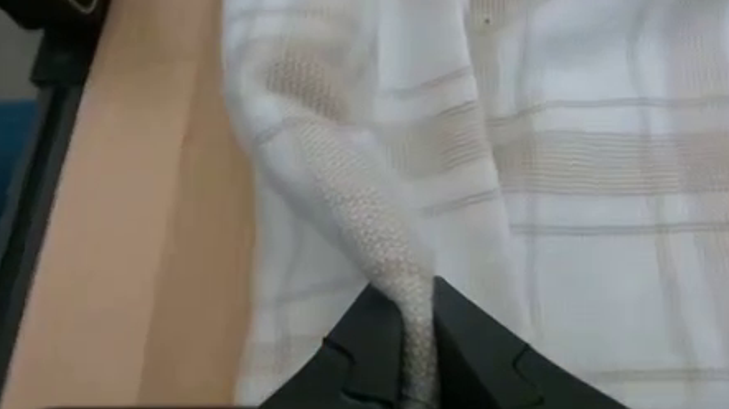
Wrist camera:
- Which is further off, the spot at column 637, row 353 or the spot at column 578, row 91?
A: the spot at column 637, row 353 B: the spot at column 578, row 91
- B
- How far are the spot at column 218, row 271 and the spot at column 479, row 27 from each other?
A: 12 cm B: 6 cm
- A
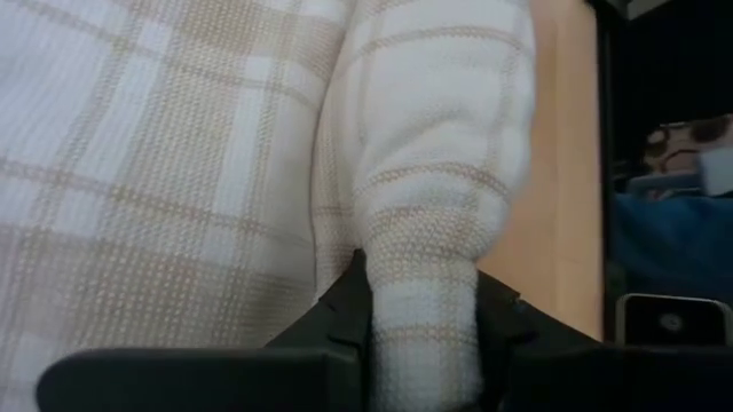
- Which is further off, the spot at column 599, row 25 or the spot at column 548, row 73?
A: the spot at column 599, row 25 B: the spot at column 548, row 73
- A
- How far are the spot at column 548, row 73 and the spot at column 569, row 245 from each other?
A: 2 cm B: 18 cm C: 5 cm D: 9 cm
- D
